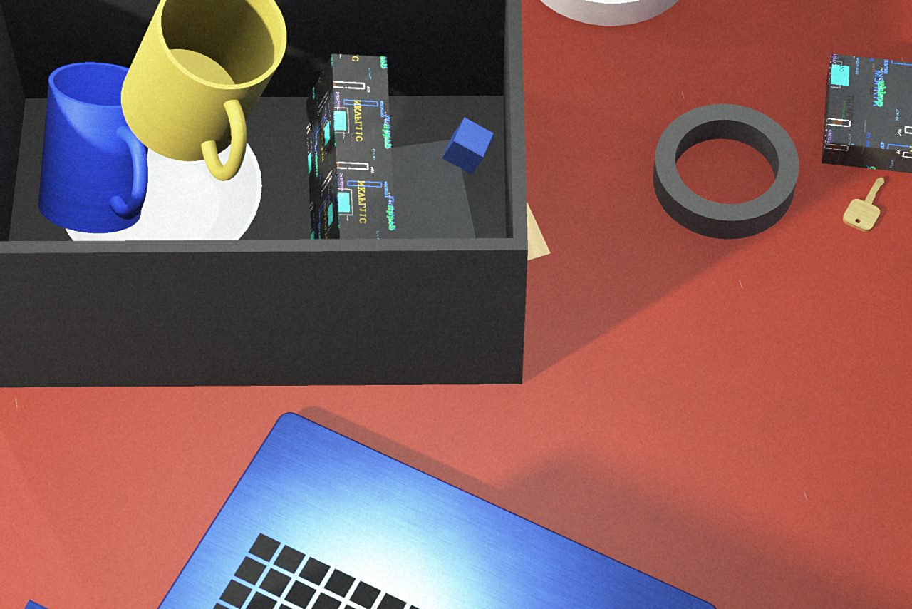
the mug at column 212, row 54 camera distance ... 5 ft.
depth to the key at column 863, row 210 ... 5 ft.
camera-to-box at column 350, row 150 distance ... 5 ft.
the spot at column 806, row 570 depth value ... 5 ft.
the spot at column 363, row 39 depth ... 5 ft.
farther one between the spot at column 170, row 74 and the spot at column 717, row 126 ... The spot at column 717, row 126.
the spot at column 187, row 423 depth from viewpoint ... 5 ft.
